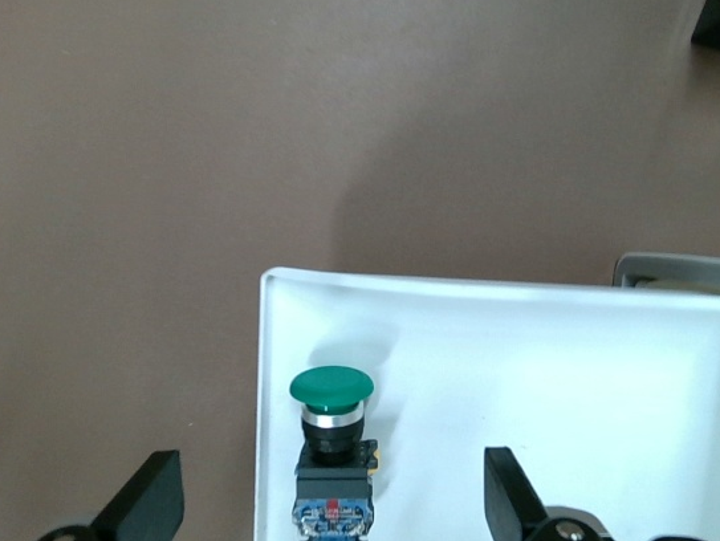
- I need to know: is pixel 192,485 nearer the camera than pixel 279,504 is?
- nope
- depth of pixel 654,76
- The z-distance from the camera to pixel 654,76 is 31.4 cm.
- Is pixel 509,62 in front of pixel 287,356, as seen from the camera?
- nope
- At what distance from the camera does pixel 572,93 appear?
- The distance between the lens and pixel 572,93 is 31.6 cm.
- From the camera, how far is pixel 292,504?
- From the lens, pixel 292,504 is about 26.4 cm away.
